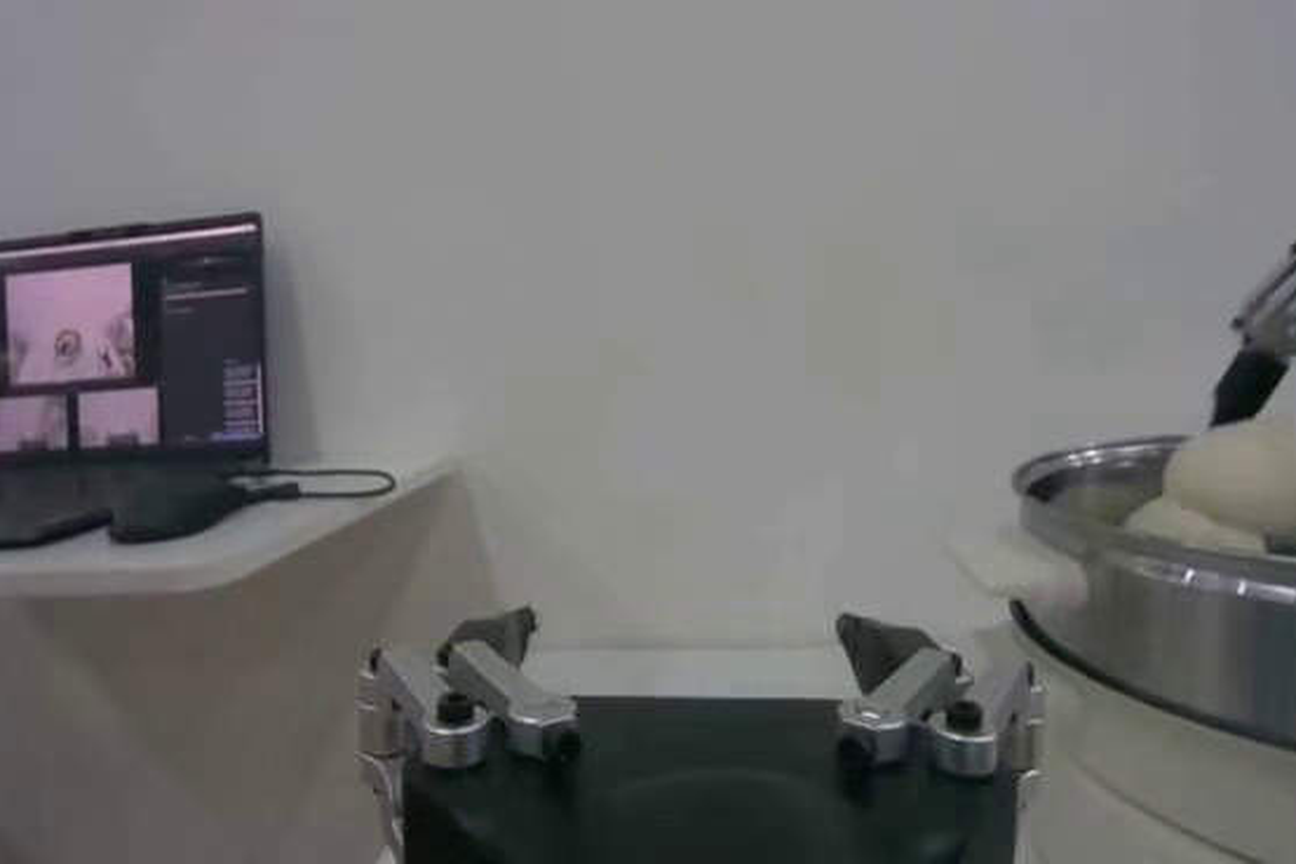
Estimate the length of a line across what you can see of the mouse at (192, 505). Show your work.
True size ≈ 10.2 cm
Edges: (113, 517), (255, 497)
Apparent size = √((255 - 113)² + (517 - 497)²) = 143 px
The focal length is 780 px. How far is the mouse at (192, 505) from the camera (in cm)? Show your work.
Depth = focal length · true size / apparent size = 780 · 10.2 / 143 = 55.6 cm
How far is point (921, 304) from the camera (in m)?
0.70
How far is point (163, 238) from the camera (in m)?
0.79
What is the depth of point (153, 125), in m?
0.81
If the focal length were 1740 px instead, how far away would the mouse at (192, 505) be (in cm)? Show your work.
Depth = focal length · true size / apparent size = 1740 · 10.2 / 143 = 124.1 cm
